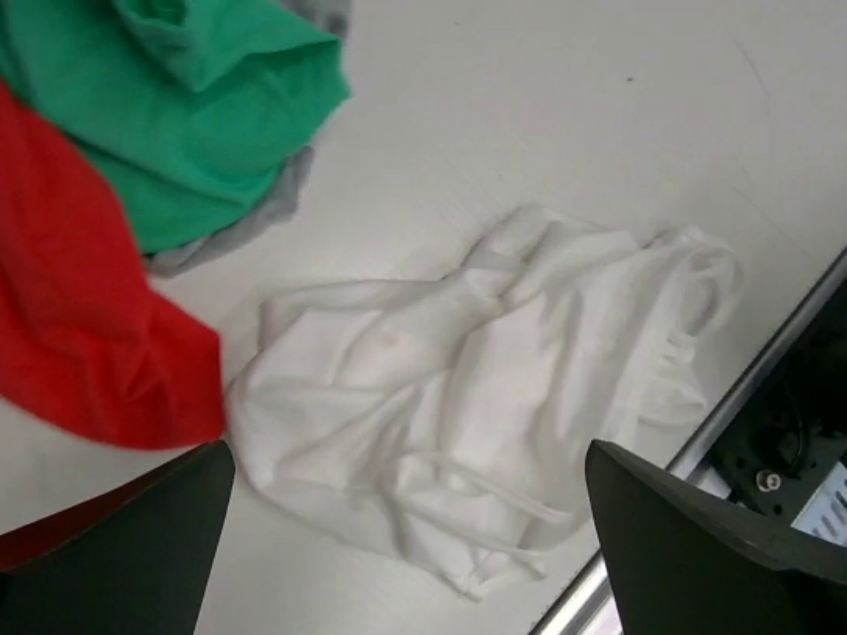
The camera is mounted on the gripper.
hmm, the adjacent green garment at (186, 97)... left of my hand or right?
left

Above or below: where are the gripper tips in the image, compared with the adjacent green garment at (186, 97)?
below

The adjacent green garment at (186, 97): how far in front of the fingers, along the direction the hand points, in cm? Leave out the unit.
16.4

